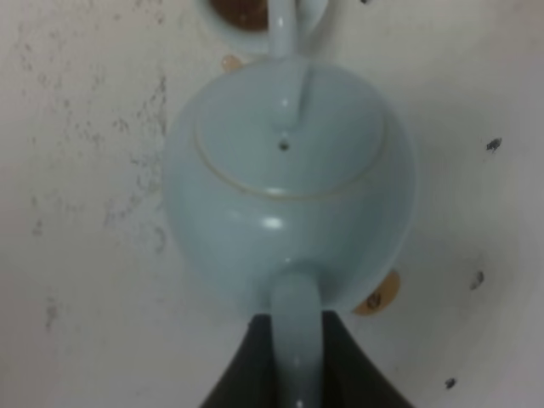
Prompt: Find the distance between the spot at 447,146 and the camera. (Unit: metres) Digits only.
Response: 0.288

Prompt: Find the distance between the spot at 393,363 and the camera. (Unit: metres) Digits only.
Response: 0.321

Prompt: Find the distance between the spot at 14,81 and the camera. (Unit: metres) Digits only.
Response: 0.216

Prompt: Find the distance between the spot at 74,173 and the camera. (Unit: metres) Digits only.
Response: 0.234

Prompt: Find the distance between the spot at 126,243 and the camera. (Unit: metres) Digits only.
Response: 0.250

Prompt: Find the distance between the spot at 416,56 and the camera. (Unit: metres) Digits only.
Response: 0.267

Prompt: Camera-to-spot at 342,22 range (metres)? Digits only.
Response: 0.250

